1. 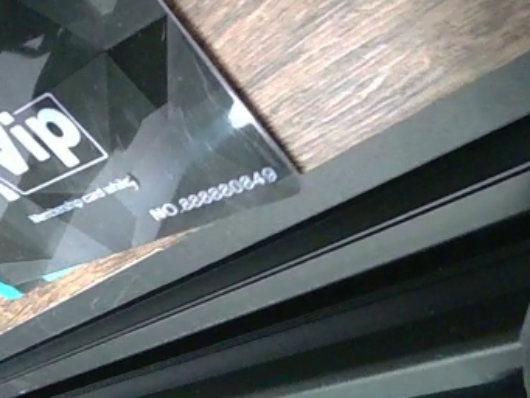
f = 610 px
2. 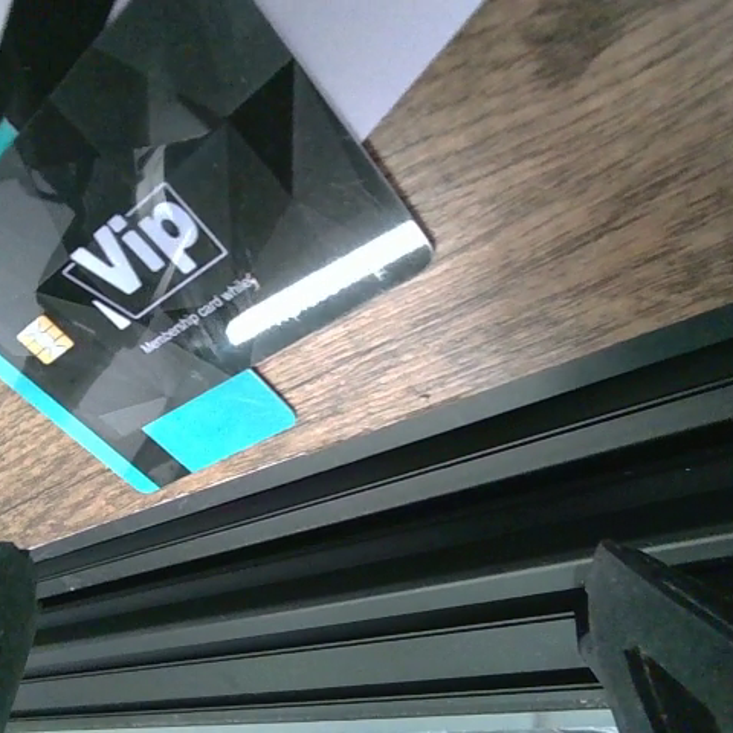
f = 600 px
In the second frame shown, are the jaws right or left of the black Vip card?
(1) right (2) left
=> 1
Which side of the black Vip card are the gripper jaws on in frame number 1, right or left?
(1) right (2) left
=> 1
